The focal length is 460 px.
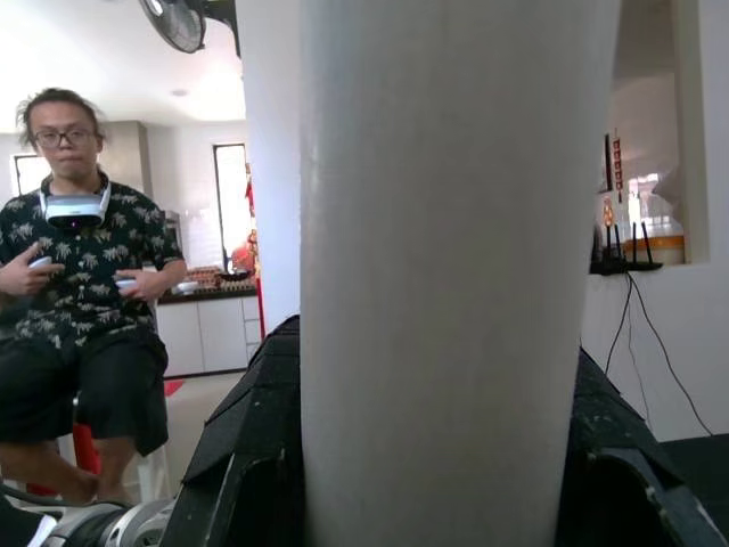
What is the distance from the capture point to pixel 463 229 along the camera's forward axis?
5.5 cm

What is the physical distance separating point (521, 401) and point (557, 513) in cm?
1.9

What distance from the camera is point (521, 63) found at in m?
0.055

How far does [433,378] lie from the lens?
54 mm

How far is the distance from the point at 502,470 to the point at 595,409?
19 millimetres

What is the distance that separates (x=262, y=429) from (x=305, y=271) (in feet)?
0.071

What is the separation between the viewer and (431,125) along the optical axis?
0.055m

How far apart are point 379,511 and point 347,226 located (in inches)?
1.39

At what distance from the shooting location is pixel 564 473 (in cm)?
6.2

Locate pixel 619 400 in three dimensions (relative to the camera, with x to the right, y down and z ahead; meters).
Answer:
(0.038, 0.019, 0.068)

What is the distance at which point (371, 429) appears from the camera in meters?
0.055

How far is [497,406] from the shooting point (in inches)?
2.15

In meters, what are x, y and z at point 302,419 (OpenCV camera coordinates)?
(-0.008, 0.020, 0.062)

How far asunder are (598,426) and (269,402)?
0.046 metres

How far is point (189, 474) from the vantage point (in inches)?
2.27

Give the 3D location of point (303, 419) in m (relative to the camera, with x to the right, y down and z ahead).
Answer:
(-0.008, 0.020, 0.062)

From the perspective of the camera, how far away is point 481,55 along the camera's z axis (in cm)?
5.4

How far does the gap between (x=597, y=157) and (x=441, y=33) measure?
2.6 centimetres
